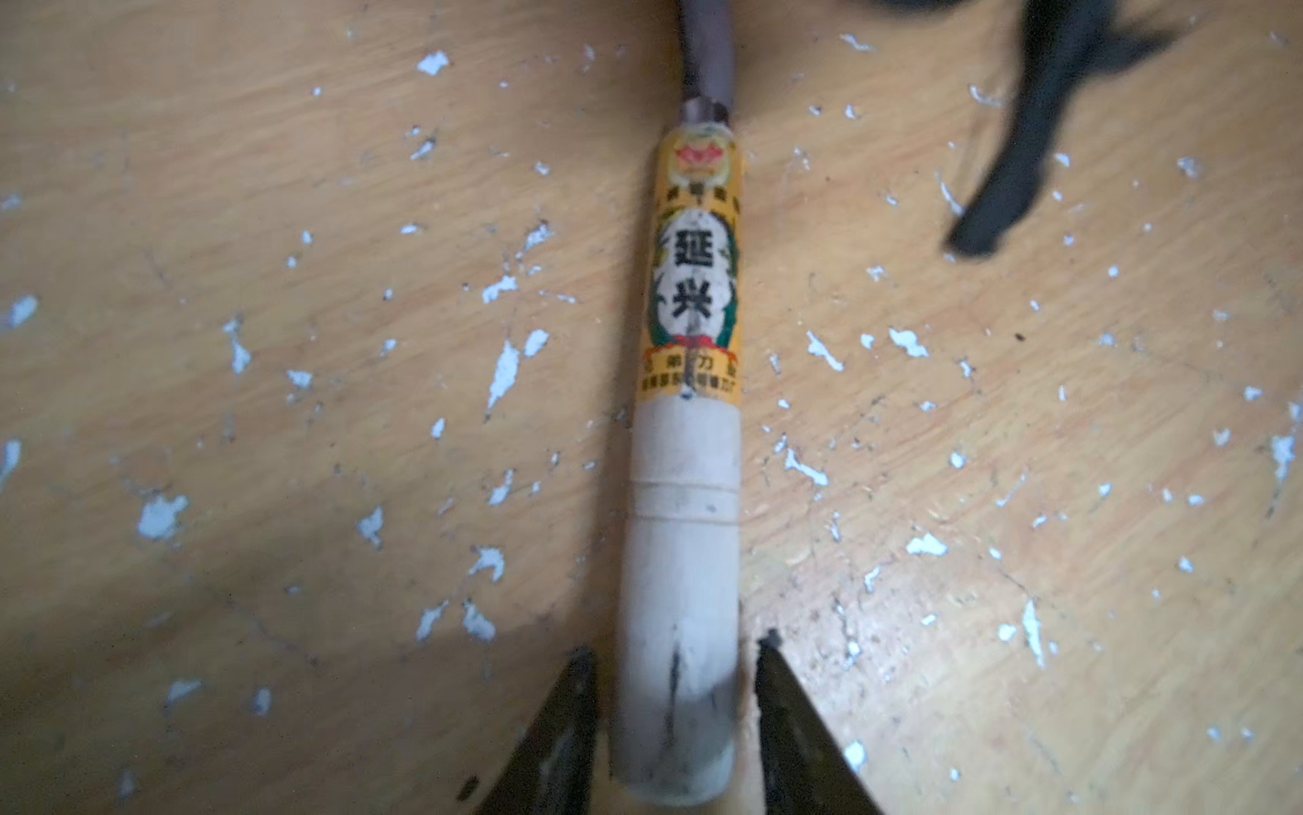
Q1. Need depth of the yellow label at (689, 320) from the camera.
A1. 9.3 centimeters

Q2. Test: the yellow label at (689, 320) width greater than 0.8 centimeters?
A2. yes

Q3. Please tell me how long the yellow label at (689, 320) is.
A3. 5.9 centimeters

